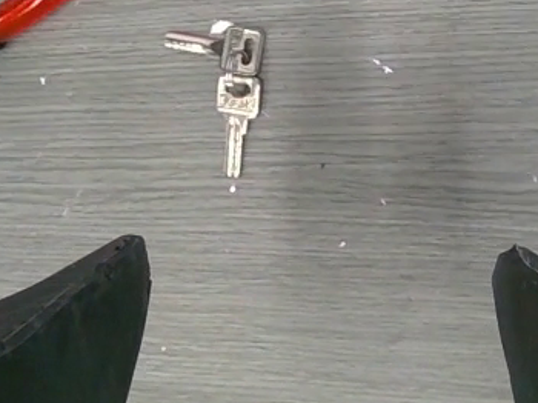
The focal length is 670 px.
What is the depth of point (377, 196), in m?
0.255
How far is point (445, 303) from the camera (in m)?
0.256
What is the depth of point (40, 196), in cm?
28.8
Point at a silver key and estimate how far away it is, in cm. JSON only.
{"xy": [237, 89], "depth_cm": 26.0}
